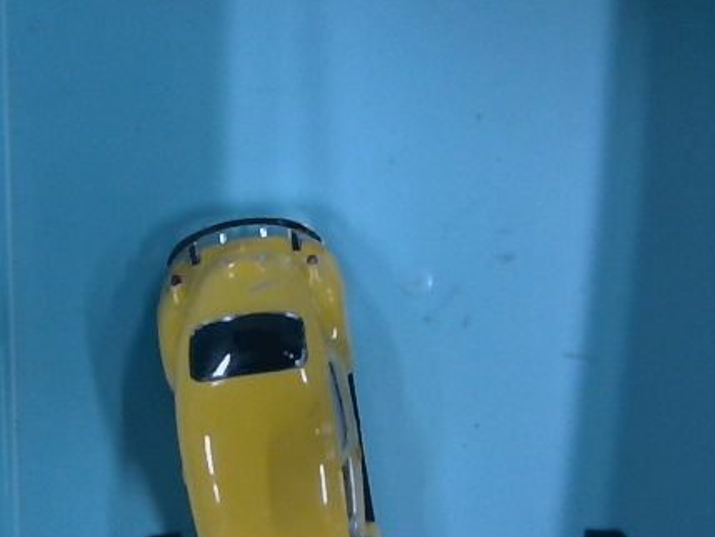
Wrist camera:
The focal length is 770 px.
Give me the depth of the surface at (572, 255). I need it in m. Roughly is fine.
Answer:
0.21
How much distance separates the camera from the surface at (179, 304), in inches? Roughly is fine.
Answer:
7
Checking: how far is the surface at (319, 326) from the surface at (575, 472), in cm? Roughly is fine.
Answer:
9
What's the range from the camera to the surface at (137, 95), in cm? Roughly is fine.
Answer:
20
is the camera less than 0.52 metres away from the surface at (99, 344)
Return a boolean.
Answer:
true
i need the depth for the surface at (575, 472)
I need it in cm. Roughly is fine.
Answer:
22
